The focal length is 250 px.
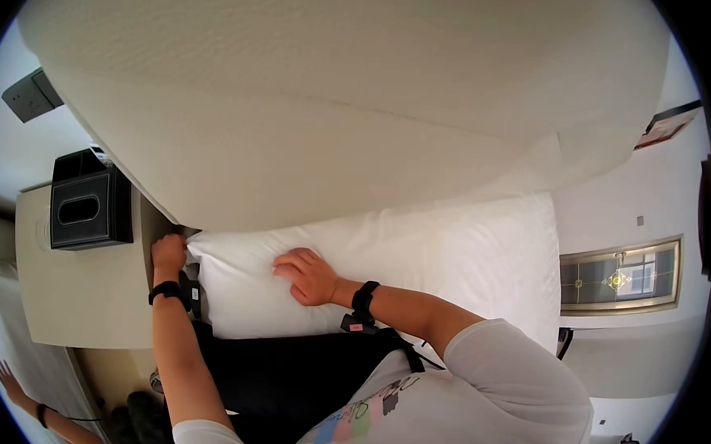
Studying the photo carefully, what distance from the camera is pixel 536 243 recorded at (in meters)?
0.94

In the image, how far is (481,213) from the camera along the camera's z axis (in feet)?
2.36

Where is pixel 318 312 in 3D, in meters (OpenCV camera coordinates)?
(-0.072, 0.182, 0.473)

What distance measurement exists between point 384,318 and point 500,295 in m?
0.56

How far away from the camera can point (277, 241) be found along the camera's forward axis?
0.45m

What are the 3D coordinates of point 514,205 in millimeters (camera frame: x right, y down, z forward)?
(638, -63, 846)

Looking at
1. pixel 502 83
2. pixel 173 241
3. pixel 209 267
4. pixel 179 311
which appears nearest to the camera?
pixel 179 311

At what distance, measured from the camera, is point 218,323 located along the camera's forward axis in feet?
1.27

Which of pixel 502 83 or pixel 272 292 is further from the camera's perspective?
pixel 502 83

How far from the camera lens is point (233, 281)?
38.3cm

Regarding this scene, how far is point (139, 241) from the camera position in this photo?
343 mm

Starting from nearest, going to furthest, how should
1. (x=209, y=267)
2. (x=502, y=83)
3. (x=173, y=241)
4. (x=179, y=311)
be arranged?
(x=179, y=311), (x=209, y=267), (x=173, y=241), (x=502, y=83)

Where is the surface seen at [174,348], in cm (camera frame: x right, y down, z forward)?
(-26.1, 19.0, 25.8)

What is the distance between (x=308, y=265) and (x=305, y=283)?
34mm

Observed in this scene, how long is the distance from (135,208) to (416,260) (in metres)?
0.62

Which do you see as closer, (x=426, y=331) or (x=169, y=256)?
(x=426, y=331)

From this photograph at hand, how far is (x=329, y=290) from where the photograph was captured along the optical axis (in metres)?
0.46

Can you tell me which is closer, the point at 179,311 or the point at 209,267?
the point at 179,311

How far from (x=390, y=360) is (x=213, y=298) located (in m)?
0.34

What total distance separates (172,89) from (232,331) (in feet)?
2.12

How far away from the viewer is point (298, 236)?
0.47 m

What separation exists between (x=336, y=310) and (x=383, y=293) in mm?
131

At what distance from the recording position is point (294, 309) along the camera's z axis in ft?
1.44
